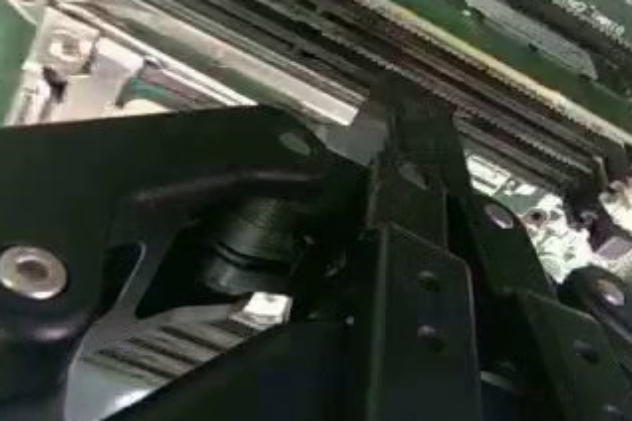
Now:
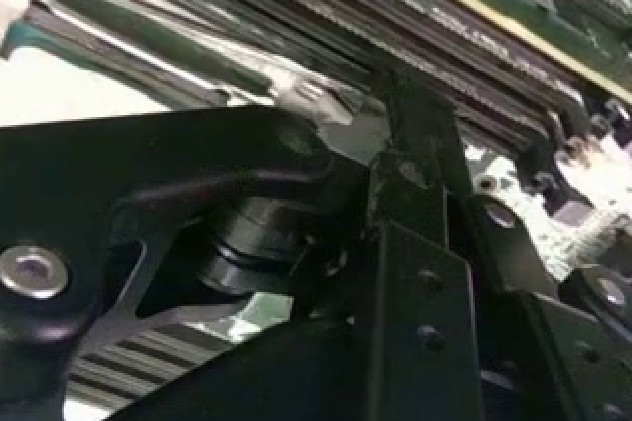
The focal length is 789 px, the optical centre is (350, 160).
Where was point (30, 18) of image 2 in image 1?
[143, 75]
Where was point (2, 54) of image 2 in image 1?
[118, 104]
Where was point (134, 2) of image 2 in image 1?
[231, 60]
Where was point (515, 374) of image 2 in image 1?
on the gripper
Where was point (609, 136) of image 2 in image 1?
out of view
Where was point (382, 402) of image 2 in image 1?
on the gripper
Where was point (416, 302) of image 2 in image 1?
on the gripper
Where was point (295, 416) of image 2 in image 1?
on the gripper
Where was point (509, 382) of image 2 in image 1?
on the gripper
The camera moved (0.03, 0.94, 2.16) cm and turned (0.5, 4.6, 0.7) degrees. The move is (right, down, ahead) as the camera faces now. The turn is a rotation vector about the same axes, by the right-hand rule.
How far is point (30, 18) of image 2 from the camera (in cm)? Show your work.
In image 1: (143, 75)
Lens distortion: small
Corrected for the turn = (143, 75) rotated by (-0.5, -4.6, -0.7) degrees = (73, 83)
Parallax in y = 83 - 18 = 65 px
Pixels from centre = 83 - 160 = -77 px
Depth = (focal length * move down - pixels from centre * move ahead) / parallax = (789 * 0.94 - (-77) * 2.16) / 65 = (741.66 - (-166.32)) / 65 = 907.98 / 65 = 14.0 cm
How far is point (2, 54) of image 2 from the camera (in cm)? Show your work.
In image 1: (118, 104)
Lens distortion: small
Corrected for the turn = (118, 104) rotated by (-0.5, -4.6, -0.7) degrees = (47, 113)
Parallax in y = 113 - 54 = 59 px
Pixels from centre = 113 - 160 = -47 px
Depth = (focal length * move down - pixels from centre * move ahead) / parallax = (789 * 0.94 - (-47) * 2.16) / 59 = (741.66 - (-101.52)) / 59 = 843.18 / 59 = 14.3 cm
